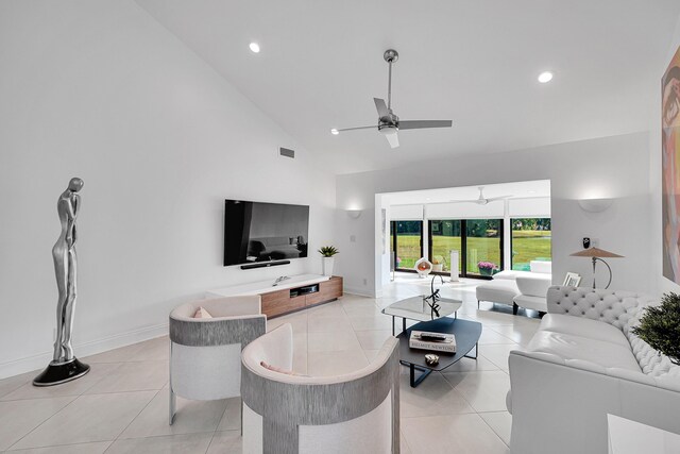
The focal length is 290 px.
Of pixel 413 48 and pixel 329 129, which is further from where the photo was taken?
pixel 329 129

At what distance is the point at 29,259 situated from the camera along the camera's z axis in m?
3.05

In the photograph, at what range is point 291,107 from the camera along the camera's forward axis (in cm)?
504

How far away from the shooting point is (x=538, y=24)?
9.43 feet

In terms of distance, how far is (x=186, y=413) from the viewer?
7.81ft

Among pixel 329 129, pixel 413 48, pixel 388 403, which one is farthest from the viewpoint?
pixel 329 129

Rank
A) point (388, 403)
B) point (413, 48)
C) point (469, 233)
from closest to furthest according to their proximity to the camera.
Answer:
point (388, 403), point (413, 48), point (469, 233)

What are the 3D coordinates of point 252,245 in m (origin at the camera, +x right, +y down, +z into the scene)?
(-1.55, 0.32, 5.05)

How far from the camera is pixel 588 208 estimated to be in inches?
166

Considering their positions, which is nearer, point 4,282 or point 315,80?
point 4,282

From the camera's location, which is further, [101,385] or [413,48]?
[413,48]

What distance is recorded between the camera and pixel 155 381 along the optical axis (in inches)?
113

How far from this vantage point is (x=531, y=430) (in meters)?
1.68

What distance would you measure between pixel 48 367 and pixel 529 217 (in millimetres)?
9867

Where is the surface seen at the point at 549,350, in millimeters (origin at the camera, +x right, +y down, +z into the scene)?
(1804, 1059, 2459)

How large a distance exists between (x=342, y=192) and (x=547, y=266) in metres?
4.64

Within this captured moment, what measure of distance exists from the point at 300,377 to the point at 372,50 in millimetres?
3709

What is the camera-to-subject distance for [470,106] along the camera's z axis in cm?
411

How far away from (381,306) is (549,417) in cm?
403

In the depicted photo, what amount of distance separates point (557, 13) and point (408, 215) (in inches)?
293

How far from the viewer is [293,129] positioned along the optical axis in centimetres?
566

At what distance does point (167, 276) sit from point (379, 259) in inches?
162

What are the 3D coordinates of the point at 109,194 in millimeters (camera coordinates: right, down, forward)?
(-2890, -414, 3594)
